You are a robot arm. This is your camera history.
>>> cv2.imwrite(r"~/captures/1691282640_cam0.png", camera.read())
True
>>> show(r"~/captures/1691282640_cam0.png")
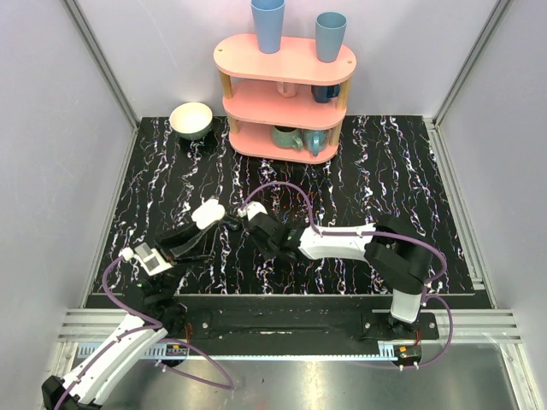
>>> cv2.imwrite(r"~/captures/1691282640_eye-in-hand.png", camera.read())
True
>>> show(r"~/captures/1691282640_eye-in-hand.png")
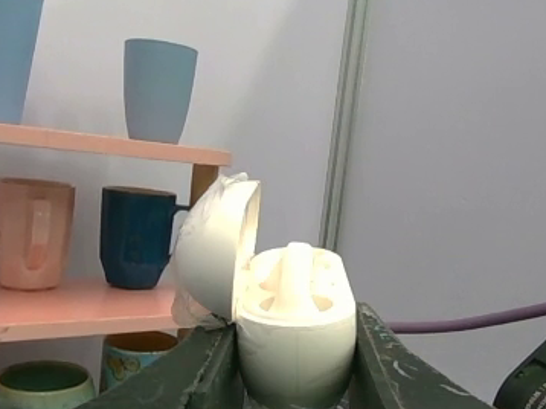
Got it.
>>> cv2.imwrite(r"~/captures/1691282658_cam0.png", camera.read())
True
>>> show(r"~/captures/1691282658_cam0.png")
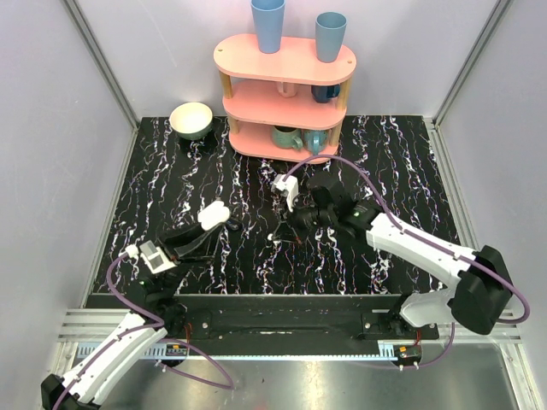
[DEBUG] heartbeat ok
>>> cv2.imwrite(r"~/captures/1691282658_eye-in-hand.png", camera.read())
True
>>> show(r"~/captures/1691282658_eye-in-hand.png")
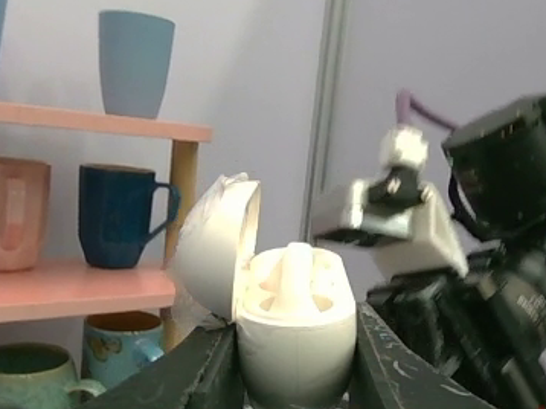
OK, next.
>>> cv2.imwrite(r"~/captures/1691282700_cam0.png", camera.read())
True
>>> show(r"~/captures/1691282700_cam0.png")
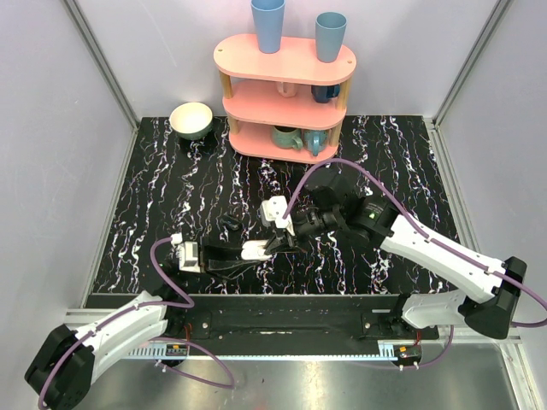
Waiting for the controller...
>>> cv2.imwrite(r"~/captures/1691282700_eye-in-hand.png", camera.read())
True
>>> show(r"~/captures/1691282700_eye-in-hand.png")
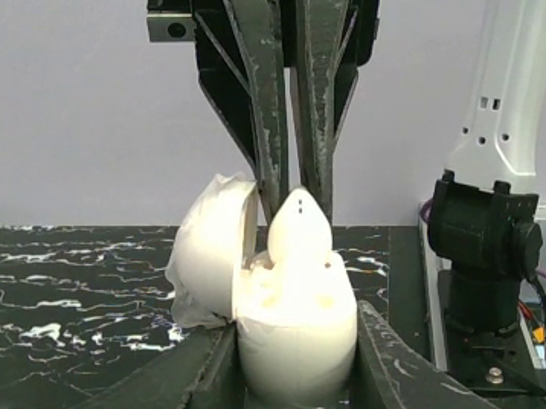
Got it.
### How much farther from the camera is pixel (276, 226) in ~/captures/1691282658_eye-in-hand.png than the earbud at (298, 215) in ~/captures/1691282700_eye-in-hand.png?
36.5 inches

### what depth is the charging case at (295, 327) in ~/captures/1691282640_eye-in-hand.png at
4.2 inches

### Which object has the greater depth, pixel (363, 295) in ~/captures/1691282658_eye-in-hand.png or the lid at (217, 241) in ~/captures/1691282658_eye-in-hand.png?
pixel (363, 295) in ~/captures/1691282658_eye-in-hand.png

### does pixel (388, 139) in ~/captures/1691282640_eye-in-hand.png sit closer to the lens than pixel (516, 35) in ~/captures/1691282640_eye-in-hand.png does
no

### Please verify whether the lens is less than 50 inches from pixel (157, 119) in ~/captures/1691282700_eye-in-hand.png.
yes

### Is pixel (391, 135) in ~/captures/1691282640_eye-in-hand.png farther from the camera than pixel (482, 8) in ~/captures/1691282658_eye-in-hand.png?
yes

